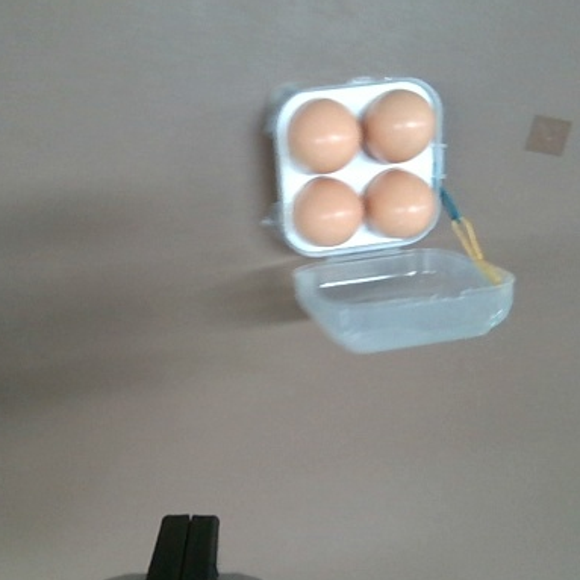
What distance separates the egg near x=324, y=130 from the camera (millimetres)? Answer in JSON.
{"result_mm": 329}
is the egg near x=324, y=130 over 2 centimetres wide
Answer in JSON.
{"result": true}
